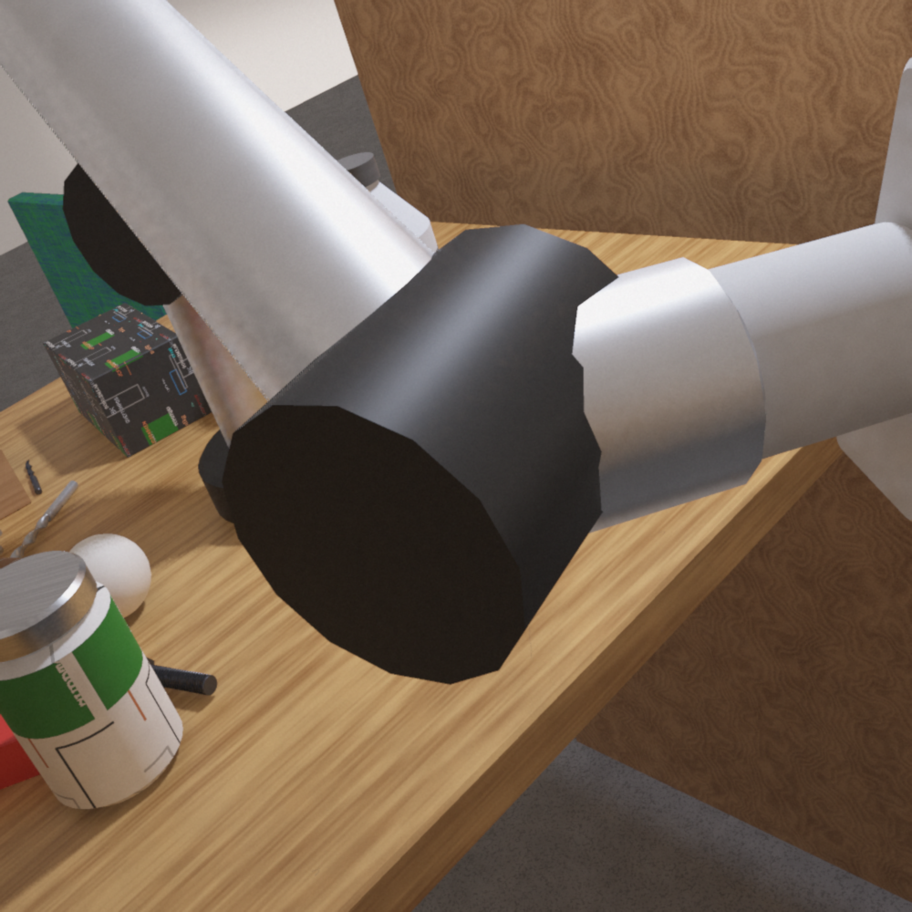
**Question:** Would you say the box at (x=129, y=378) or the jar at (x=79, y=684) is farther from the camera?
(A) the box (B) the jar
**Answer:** (A)

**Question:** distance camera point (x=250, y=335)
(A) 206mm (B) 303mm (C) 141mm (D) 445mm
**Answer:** (B)

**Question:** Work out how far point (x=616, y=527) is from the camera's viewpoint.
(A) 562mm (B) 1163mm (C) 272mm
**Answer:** (A)

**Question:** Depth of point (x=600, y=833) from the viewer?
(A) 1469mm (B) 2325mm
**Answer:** (A)

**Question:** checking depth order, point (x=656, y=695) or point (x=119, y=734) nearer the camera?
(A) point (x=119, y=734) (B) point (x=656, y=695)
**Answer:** (A)

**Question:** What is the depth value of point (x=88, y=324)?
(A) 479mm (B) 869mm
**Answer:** (B)

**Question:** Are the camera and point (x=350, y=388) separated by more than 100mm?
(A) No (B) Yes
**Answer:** (B)

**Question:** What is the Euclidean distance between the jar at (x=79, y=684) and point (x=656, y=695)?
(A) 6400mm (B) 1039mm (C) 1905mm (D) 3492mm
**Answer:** (B)

